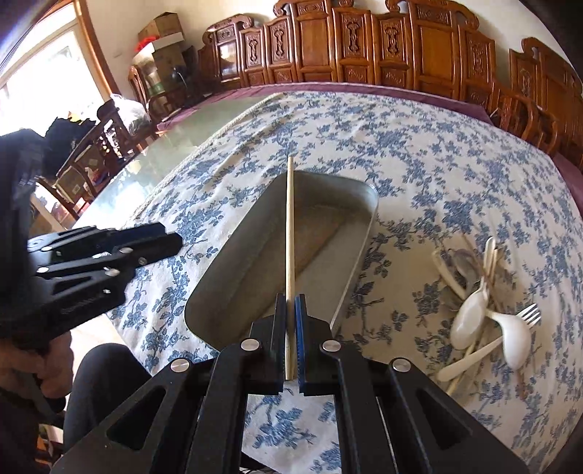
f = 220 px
Q: Which is the far one, the point at 362,286 or the point at 157,75?
A: the point at 157,75
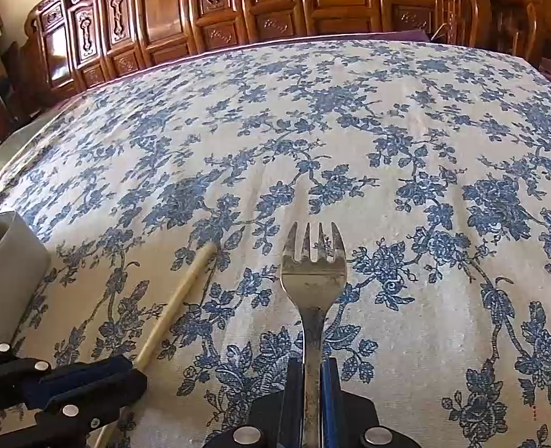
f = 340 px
Q: Which is the far one, the point at 236,393 or the point at 118,150?
A: the point at 118,150
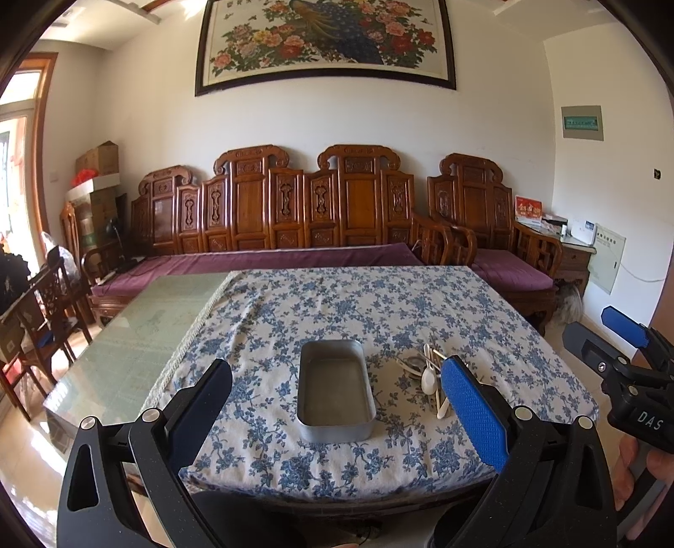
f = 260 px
Q: Which is the far one, the point at 147,281 or the point at 181,232?
A: the point at 181,232
